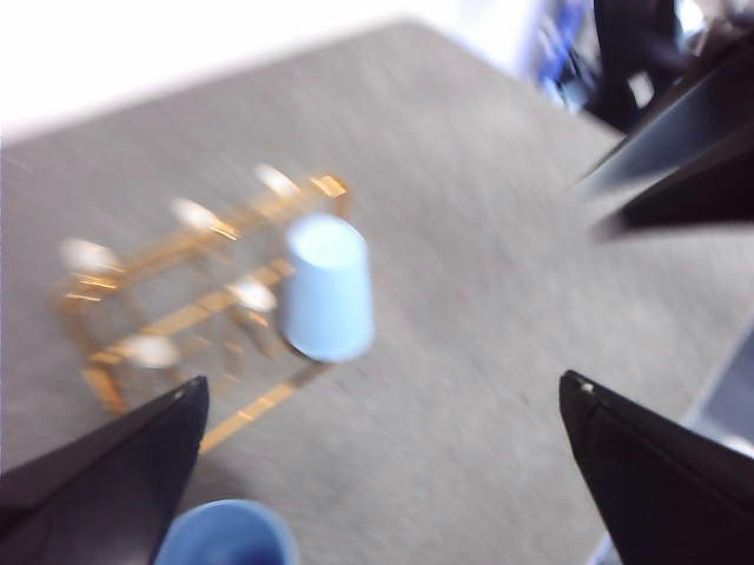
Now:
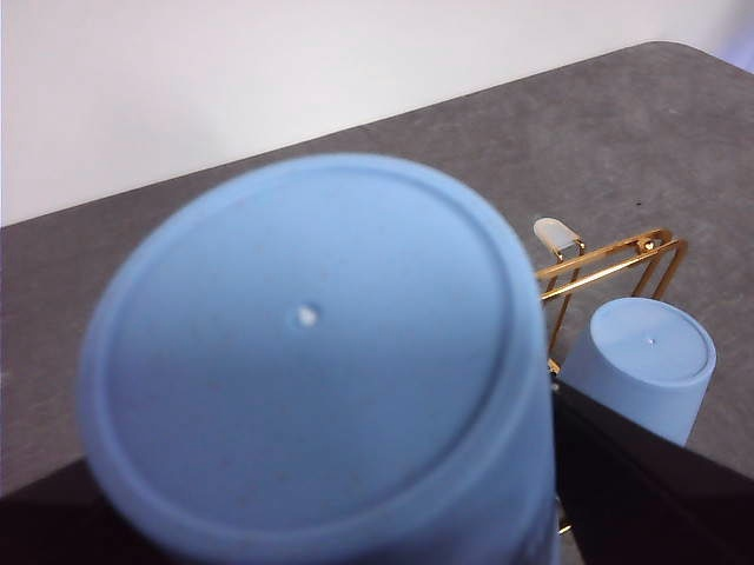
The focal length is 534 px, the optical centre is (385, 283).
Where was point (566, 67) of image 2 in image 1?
[327, 41]
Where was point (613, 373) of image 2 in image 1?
[306, 266]
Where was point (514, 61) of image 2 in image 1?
[279, 37]
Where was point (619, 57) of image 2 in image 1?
[370, 31]
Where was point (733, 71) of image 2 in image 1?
[456, 44]
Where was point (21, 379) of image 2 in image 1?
out of view
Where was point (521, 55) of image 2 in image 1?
[285, 32]
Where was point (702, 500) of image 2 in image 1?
on the gripper
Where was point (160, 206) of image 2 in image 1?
out of view
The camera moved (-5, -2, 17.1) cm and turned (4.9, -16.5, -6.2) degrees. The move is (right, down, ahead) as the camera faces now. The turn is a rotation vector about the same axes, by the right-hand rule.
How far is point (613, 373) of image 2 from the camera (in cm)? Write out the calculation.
Match in image 1: (306, 266)
Lens distortion: small
With the camera's turn undone = (306, 266) rotated by (-4.9, 16.5, 6.2) degrees = (460, 312)
Parallax in x = 460 − 613 = -153 px
Pixels from centre = 460 − 385 = 75 px
Depth = (focal length × move right − pixels from centre × move ahead) / parallax = (534 × (-5) − 75 × 17.1) / (-153) = (-2670 − 1282.5) / (-153) = -3952.5 / (-153) = 25.8 cm
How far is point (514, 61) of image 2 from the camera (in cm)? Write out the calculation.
Match in image 1: (279, 37)
Lens distortion: small
With the camera's turn undone = (279, 37) rotated by (-4.9, 16.5, 6.2) degrees = (459, 91)
Parallax in x = 459 − 514 = -55 px
Pixels from centre = 459 − 385 = 74 px
Depth = (focal length × move right − pixels from centre × move ahead) / parallax = (534 × (-5) − 74 × 17.1) / (-55) = (-2670 − 1265.4) / (-55) = -3935.4 / (-55) = 71.6 cm
